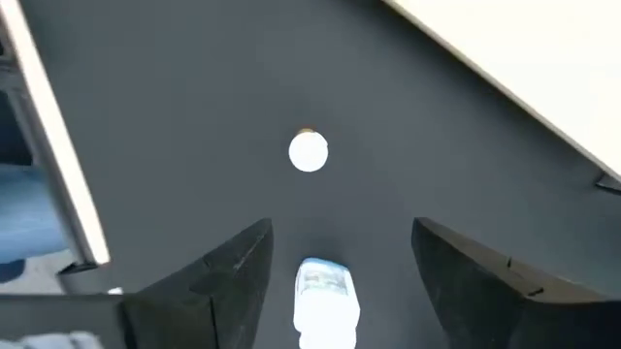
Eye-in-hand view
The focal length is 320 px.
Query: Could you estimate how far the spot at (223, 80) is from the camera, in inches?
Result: about 10.5 inches
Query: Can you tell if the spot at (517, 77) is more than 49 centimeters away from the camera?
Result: no
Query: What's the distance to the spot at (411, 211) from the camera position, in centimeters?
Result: about 30.0 centimeters
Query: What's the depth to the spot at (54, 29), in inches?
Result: about 10.0 inches
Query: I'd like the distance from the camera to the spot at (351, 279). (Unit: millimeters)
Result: about 297 millimeters
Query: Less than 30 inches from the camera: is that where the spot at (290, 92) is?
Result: yes
